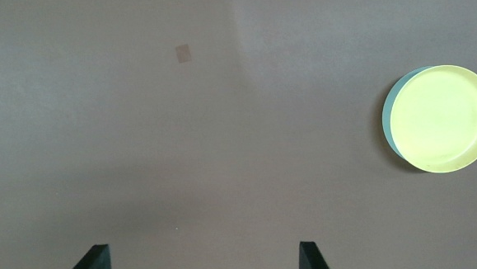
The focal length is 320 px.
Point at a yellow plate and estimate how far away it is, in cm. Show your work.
Pixel: (439, 111)
Endpoints: (438, 66), (438, 172)
Size in pixels = 172 - 66 = 106 px
Physical size ≈ 18.7 cm
Distance = focal length * physical size / size in pixels = 320 * 18.7 / 106 = 56.5 cm
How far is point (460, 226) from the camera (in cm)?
59.3
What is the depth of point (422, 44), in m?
0.56
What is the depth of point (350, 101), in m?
0.57
